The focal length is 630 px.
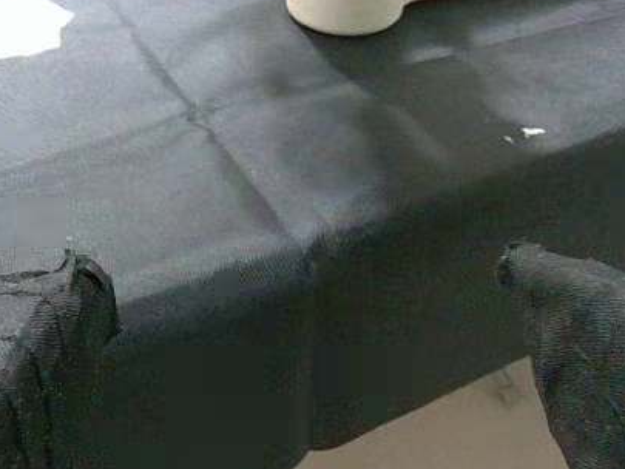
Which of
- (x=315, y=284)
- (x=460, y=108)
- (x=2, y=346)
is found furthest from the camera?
(x=460, y=108)

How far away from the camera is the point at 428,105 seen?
25.2 centimetres

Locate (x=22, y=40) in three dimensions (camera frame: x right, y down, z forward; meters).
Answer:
(-0.130, -0.086, 0.270)

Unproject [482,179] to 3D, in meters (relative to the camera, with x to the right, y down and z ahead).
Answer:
(0.059, -0.019, 0.224)

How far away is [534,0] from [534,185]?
135 millimetres

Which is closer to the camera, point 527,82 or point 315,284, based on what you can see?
point 315,284

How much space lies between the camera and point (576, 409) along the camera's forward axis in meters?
0.085

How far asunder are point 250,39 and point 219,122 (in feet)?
0.210

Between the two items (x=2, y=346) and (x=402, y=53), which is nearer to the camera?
(x=2, y=346)

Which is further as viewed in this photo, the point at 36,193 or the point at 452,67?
the point at 452,67

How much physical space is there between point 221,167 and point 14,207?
0.071 meters

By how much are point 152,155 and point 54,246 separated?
0.166 ft

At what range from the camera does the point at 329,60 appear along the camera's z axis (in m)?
0.272

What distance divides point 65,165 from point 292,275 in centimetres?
9.1

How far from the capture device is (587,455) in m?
0.083

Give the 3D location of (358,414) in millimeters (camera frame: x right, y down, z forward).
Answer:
(18, 72, 252)

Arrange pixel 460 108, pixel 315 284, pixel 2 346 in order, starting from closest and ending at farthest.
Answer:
1. pixel 2 346
2. pixel 315 284
3. pixel 460 108

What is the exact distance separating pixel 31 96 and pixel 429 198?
0.527ft

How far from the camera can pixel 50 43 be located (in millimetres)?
269

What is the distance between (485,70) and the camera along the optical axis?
27.2cm

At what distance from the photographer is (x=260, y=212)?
0.206 m

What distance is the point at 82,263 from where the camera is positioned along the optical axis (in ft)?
0.305

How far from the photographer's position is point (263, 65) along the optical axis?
0.267 meters
